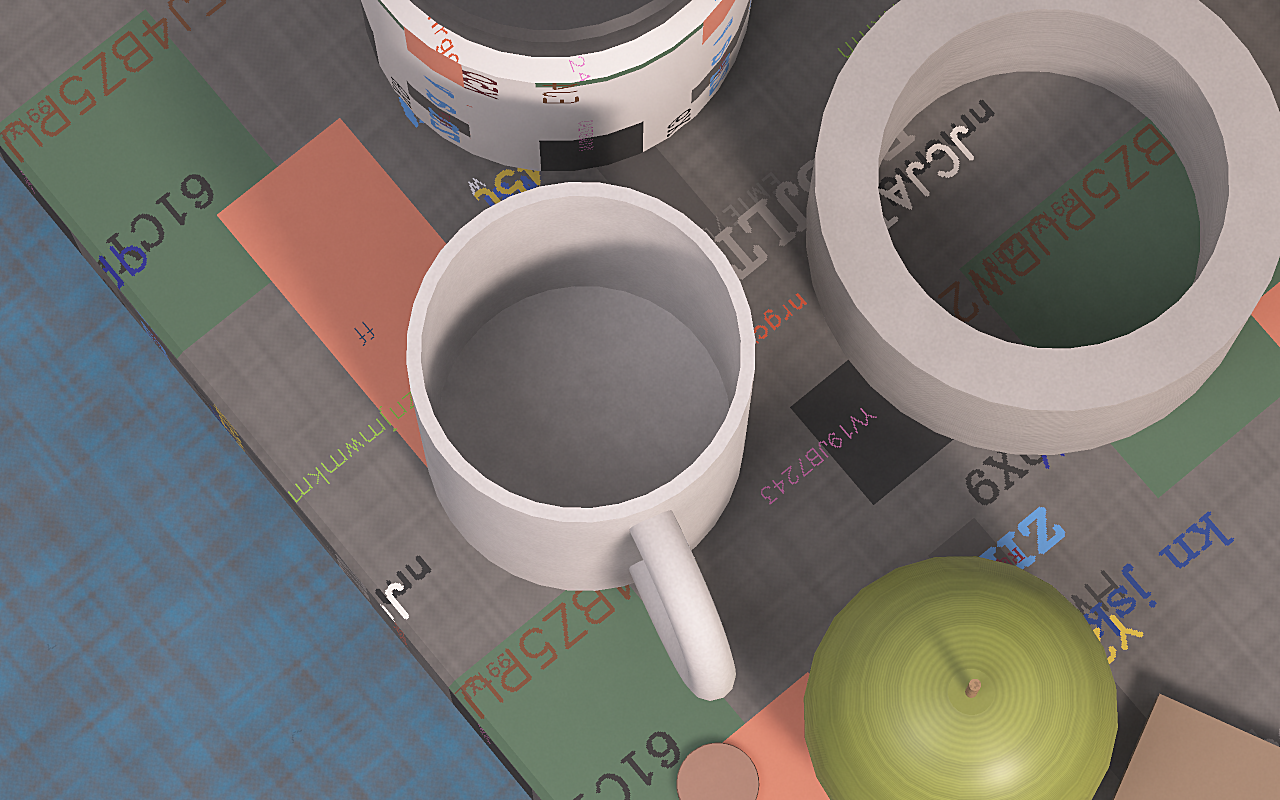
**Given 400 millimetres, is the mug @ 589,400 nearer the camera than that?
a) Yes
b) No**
b

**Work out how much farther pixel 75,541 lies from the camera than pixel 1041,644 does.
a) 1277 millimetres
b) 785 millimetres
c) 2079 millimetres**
b

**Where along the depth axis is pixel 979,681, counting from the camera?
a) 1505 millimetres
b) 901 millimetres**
b

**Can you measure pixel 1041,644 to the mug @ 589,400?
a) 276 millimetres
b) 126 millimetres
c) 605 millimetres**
b

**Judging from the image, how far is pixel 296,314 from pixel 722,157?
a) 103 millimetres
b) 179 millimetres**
a

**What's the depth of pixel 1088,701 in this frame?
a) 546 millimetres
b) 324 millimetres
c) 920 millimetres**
c

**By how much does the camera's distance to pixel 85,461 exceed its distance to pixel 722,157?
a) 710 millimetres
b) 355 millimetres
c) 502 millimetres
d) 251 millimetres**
a

